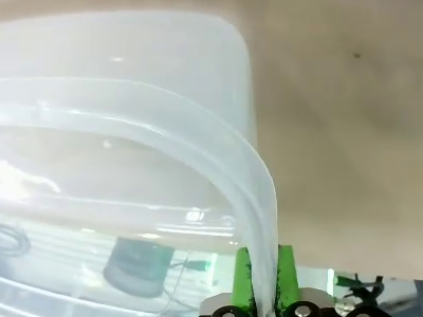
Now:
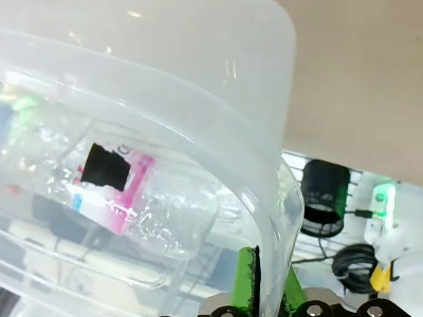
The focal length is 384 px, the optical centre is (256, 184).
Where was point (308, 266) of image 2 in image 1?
hidden
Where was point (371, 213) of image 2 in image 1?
[205, 265]
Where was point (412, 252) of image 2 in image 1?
out of view
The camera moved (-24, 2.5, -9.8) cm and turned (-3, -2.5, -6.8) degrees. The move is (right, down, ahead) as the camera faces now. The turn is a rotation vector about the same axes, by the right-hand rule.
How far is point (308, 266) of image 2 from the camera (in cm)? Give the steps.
Same point in image 1: hidden, so can't triangulate
Estimated depth: about 84.9 cm
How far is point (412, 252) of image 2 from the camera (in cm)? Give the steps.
Same point in image 1: out of view, so can't triangulate
Estimated depth: about 47.9 cm
